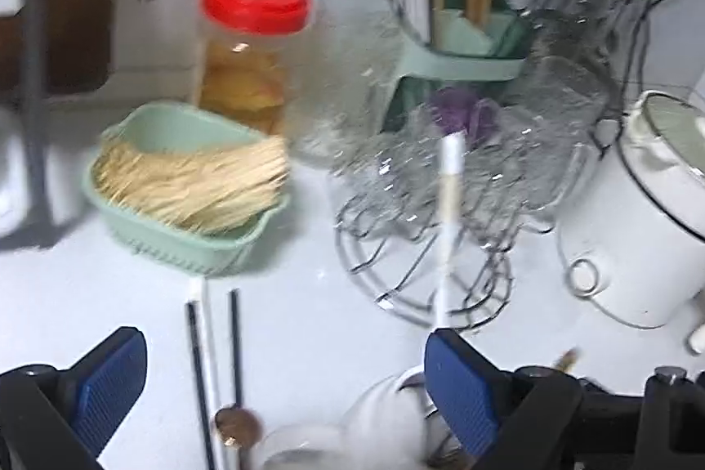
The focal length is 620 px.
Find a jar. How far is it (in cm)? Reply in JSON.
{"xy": [254, 13], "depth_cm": 46.6}
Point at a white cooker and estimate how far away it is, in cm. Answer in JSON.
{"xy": [680, 190], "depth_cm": 44.6}
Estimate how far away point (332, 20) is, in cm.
51.1
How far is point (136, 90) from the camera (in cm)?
59.0
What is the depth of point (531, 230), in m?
0.616
